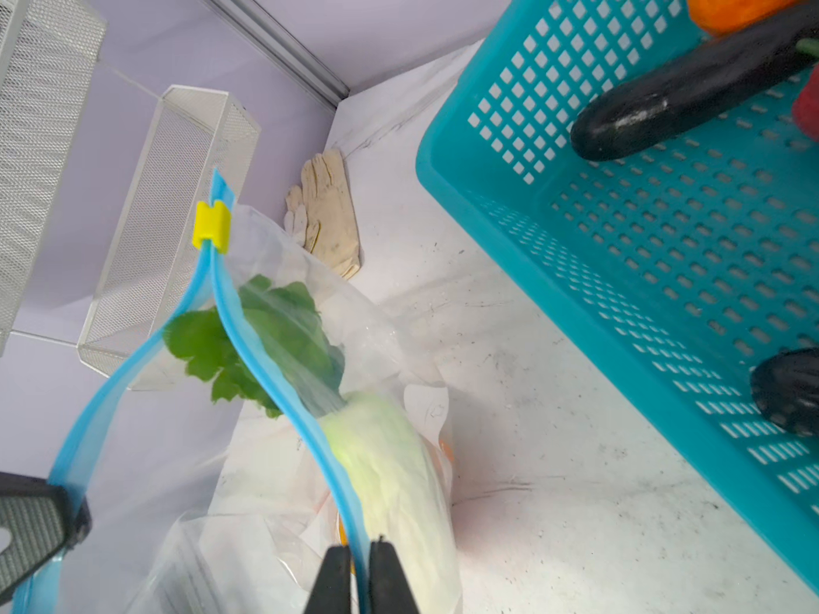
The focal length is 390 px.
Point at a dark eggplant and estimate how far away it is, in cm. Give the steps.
Location: (659, 105)
Edges: (693, 49), (724, 111)
Size in the image = sqrt((724 - 693)^2 + (111 - 49)^2) = 69 px
Real size ≈ 3.9 cm
Depth = focal length * real size / size in the image = 390 * 3.9 / 69 = 22.0 cm
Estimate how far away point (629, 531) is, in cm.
23.1
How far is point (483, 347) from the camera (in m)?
0.33
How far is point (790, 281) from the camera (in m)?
0.20
